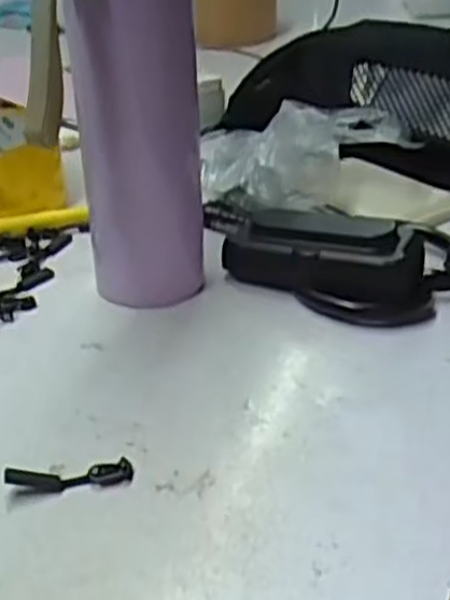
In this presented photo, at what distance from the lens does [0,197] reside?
55.2cm

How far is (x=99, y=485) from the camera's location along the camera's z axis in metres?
0.341

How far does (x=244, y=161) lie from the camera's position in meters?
0.548

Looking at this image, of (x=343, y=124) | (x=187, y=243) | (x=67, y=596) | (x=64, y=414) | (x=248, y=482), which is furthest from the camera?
(x=343, y=124)

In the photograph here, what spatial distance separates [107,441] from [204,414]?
48mm

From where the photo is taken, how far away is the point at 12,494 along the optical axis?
33.5 centimetres

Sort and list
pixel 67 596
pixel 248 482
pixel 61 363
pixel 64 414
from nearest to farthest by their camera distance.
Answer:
1. pixel 67 596
2. pixel 248 482
3. pixel 64 414
4. pixel 61 363

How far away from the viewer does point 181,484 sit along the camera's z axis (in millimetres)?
345

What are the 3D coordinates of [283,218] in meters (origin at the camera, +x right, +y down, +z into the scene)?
(0.032, -0.045, 0.475)

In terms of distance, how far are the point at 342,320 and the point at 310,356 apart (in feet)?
0.111

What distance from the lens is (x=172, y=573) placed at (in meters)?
0.305

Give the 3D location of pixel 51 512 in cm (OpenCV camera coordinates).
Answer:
(-7.2, 8.8, 33.1)

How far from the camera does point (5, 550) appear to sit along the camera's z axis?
1.027 ft

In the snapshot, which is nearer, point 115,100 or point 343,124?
point 115,100

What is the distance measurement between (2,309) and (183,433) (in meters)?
0.150

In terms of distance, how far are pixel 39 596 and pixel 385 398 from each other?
185mm

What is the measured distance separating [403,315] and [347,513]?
14.3 centimetres

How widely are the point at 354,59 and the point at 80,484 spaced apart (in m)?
0.406

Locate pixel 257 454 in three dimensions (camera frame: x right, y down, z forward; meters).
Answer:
(0.014, 0.068, 0.359)

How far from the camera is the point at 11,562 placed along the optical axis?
30.8 centimetres

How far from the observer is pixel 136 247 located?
0.467 meters

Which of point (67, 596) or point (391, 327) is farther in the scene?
point (391, 327)

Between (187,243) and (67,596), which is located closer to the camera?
(67,596)
